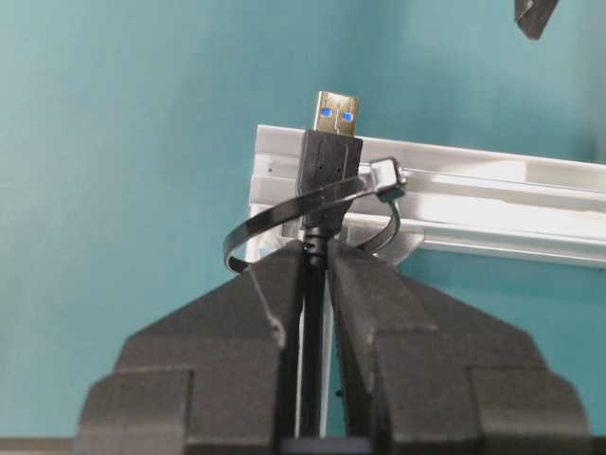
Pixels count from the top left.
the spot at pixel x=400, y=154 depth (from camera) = 0.203m
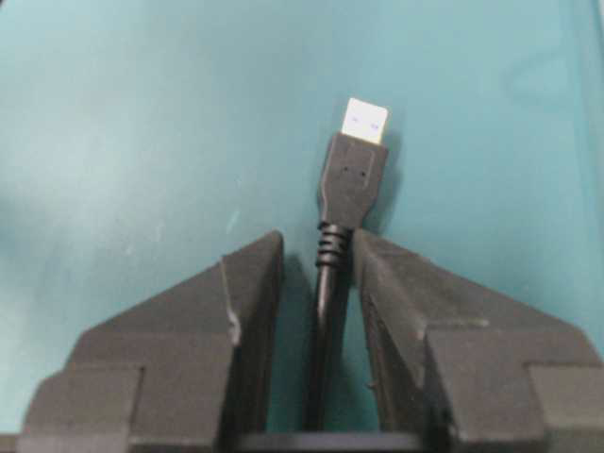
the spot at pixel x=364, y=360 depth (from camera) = 0.141m
